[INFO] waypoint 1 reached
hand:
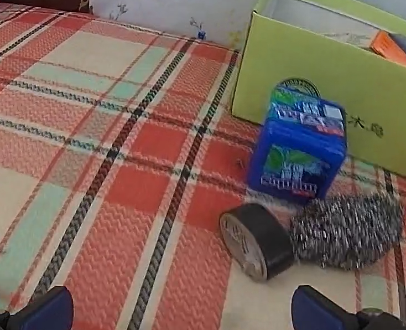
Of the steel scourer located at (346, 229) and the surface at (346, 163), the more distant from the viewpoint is the surface at (346, 163).
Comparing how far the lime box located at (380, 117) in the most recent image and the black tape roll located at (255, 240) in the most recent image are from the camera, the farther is the lime box.
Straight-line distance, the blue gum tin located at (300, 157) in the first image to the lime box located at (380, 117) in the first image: 0.094 m.
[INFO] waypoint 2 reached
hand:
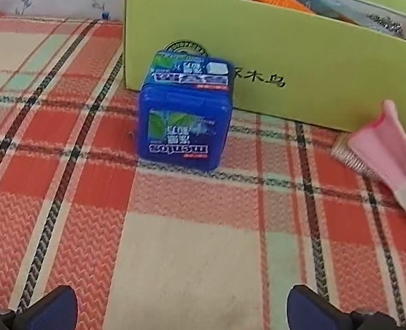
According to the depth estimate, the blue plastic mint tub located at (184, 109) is 0.231 m from the camera.
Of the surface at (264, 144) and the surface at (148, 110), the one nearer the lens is the surface at (148, 110).
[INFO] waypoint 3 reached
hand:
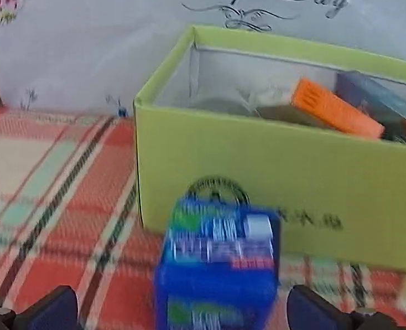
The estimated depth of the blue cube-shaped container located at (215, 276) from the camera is 0.169 m.
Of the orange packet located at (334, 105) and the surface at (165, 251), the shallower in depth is the surface at (165, 251).
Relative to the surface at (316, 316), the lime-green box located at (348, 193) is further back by 0.096 m.
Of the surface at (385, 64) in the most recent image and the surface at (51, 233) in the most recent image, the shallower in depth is the surface at (51, 233) in the most recent image.
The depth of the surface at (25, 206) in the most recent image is 0.264 m.
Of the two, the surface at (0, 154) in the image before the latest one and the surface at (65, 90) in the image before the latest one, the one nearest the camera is the surface at (0, 154) in the image before the latest one.
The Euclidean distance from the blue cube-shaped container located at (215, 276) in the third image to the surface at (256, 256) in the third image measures 0.021 m.
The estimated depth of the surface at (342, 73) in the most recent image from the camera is 0.299 m.
